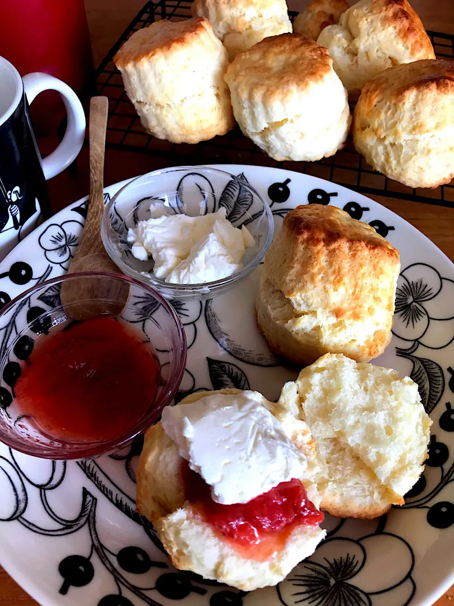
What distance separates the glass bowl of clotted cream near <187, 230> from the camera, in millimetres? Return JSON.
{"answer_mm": 356}
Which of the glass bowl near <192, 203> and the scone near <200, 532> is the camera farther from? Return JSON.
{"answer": "glass bowl"}
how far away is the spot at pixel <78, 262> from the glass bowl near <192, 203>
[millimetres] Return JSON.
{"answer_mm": 67}
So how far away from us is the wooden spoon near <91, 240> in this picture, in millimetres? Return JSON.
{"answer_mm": 362}
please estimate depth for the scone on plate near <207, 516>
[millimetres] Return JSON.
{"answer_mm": 260}
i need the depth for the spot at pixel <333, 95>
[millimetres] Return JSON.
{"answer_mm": 360}
